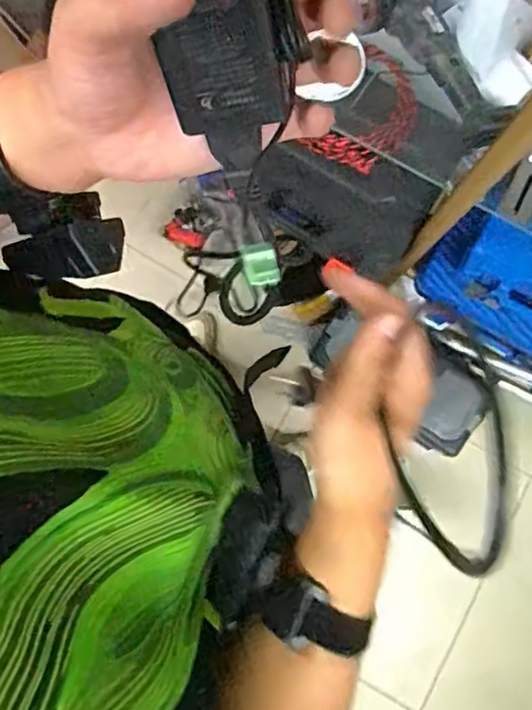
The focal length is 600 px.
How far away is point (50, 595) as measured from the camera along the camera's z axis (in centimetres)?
26.5

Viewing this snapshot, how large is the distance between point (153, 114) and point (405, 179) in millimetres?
872

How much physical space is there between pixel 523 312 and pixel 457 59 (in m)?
0.49

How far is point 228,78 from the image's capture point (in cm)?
22.7

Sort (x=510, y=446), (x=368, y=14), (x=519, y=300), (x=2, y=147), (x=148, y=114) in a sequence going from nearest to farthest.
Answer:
(x=148, y=114) → (x=2, y=147) → (x=368, y=14) → (x=519, y=300) → (x=510, y=446)

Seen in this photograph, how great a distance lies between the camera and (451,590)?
1.52 metres

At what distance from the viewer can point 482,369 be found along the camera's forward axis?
4.849 feet

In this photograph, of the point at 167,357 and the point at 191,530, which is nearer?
the point at 191,530

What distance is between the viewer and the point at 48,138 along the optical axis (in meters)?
0.27

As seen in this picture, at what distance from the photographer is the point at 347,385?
334 millimetres

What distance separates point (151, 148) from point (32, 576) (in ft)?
0.61

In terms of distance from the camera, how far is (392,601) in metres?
1.56

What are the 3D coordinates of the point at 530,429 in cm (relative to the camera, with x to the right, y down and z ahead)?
(68.1, 18.4, 152.5)

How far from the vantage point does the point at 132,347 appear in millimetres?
403

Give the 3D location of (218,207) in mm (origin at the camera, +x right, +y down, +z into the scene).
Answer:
(-116, -371, 1459)

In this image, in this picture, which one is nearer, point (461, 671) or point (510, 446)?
point (510, 446)

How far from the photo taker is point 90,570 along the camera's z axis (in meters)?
0.29

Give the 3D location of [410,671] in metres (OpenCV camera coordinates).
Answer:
(0.349, 0.732, 1.516)

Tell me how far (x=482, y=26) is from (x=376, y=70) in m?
0.38

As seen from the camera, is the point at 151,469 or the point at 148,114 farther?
the point at 151,469

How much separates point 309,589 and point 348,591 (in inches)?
0.84

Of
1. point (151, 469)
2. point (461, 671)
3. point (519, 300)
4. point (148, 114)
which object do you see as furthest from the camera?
point (461, 671)

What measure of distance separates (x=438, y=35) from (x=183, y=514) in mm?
723
